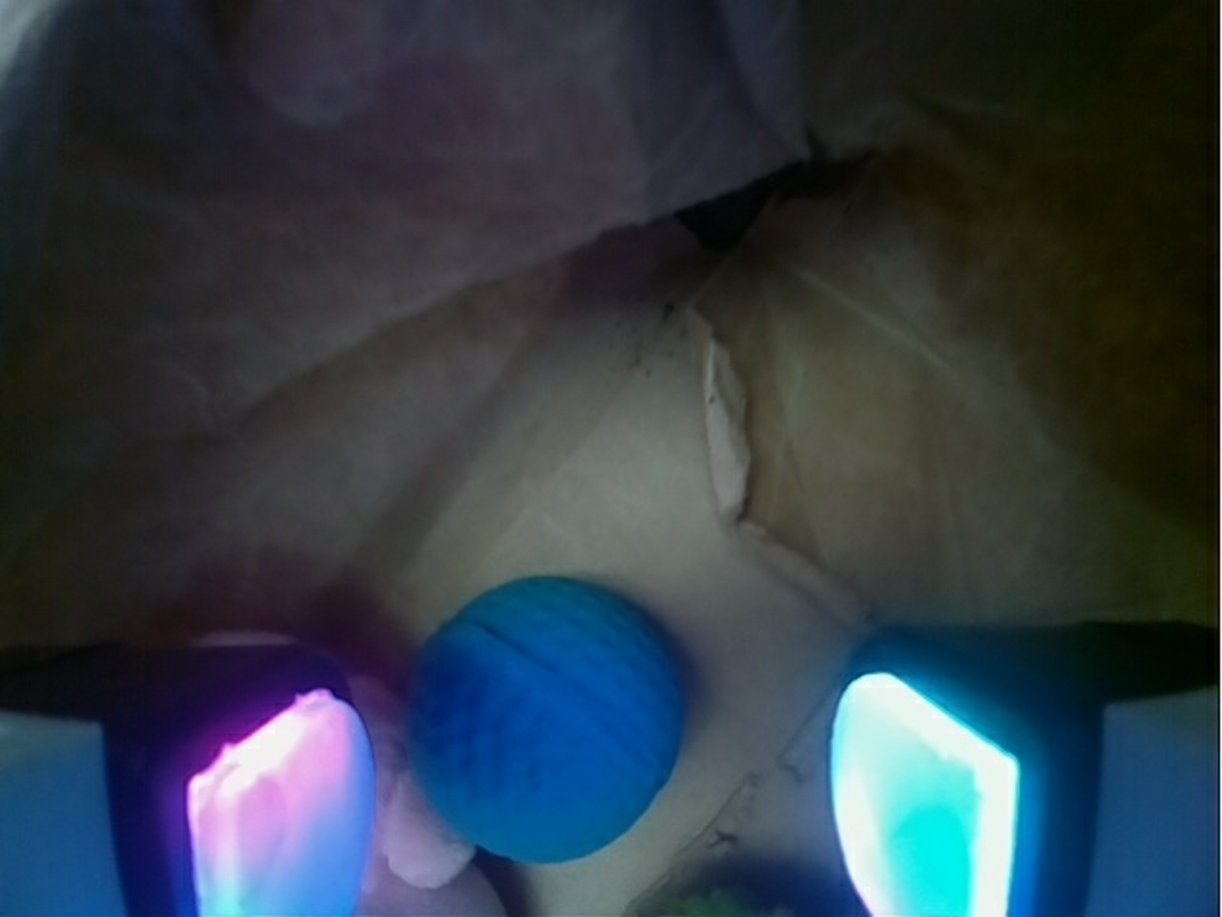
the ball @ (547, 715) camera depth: 8.2 centimeters.
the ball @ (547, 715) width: 4.0 centimeters.
